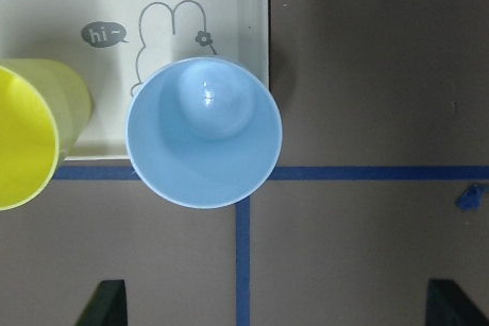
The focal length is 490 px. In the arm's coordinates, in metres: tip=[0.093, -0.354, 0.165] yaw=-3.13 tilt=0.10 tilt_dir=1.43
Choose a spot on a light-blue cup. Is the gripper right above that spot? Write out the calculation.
Light-blue cup: pixel (205, 131)
Spot straight below the gripper: (267, 144)
Offset right in the picture ~ -0.040 m
Offset up in the picture ~ 0.012 m
Picture right, in the arm's axes = (cos(yaw), sin(yaw)) = (cos(-3.13), sin(-3.13)) = (-1.000, -0.012)
Picture up, in the arm's axes = (-sin(yaw), cos(yaw)) = (0.012, -1.000)
Move = offset right * picture right + offset up * picture up = -0.040 * (-1.000, -0.012) + 0.012 * (0.012, -1.000) = (0.040, -0.012) m
New position = tip + move = (0.093, -0.354) + (0.040, -0.012) = (0.133, -0.366) m
Distance to move = sqrt(0.040**2 + (-0.012)**2) = 0.042 m
Lined up (within 0.02 m)? 0.042 >= 0.02, so no
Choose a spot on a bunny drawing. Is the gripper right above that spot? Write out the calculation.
Bunny drawing: pixel (171, 37)
Spot straight below the gripper: (267, 144)
Offset right in the picture ~ -0.059 m
Offset up in the picture ~ 0.073 m
Picture right, in the arm's axes = (cos(yaw), sin(yaw)) = (cos(-3.13), sin(-3.13)) = (-1.000, -0.012)
Picture up, in the arm's axes = (-sin(yaw), cos(yaw)) = (0.012, -1.000)
Move = offset right * picture right + offset up * picture up = -0.059 * (-1.000, -0.012) + 0.073 * (0.012, -1.000) = (0.060, -0.072) m
New position = tip + move = (0.093, -0.354) + (0.060, -0.072) = (0.153, -0.426) m
Distance to move = sqrt(0.060**2 + (-0.072)**2) = 0.094 m
Lined up (within 0.02 m)? 0.094 >= 0.02, so no
